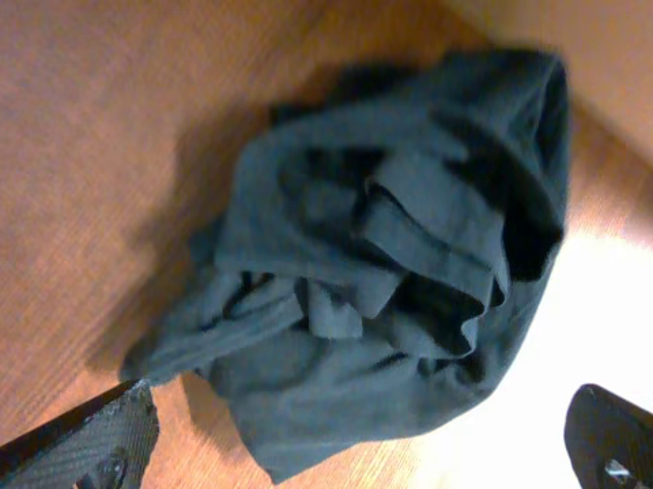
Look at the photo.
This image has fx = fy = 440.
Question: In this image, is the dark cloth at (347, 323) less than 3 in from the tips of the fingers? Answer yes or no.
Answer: no

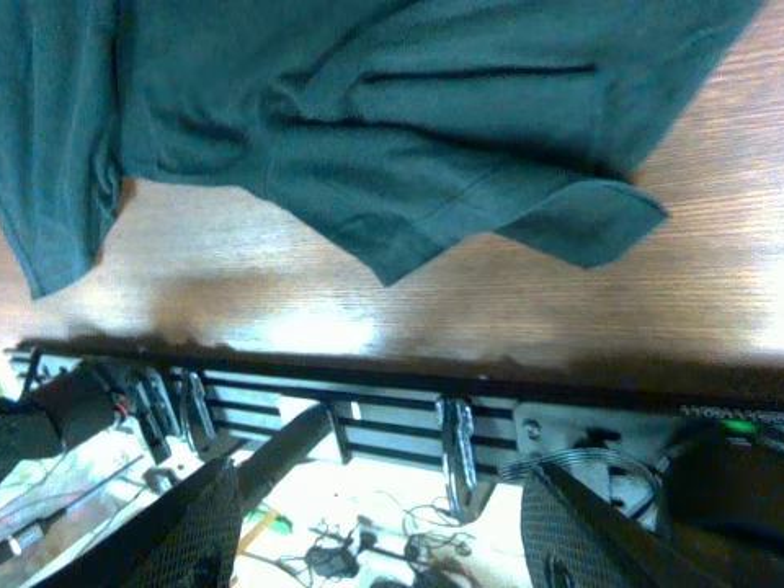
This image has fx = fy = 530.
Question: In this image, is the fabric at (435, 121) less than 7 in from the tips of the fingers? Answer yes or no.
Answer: no

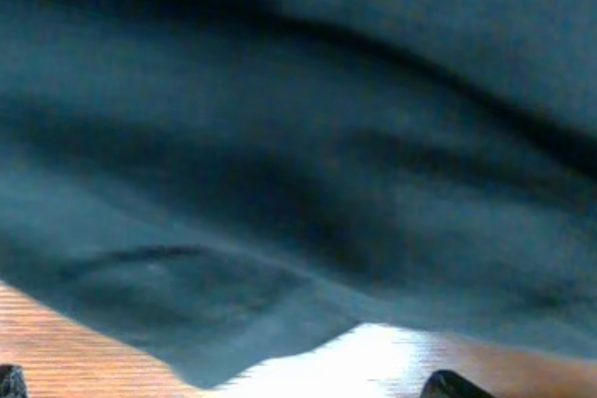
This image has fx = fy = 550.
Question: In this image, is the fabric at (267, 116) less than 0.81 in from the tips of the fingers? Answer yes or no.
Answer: no

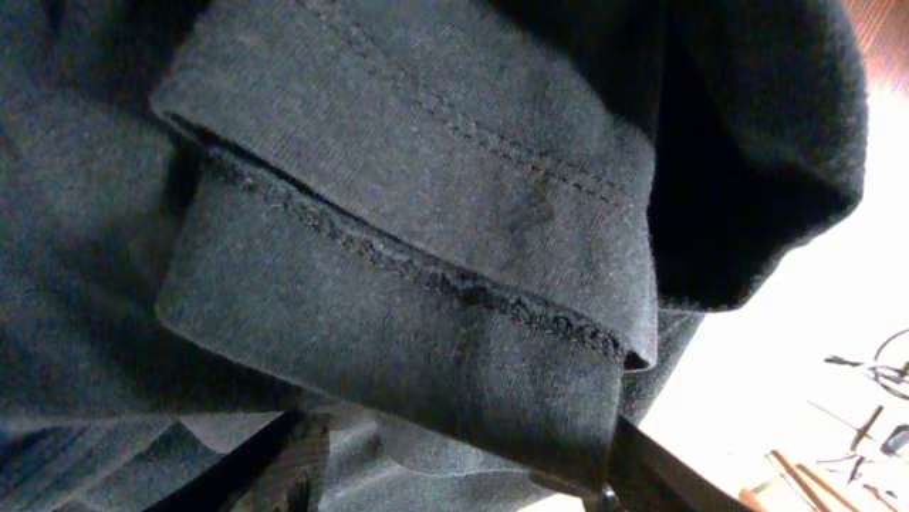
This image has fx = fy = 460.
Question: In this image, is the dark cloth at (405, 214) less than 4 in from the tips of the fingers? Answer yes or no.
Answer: yes

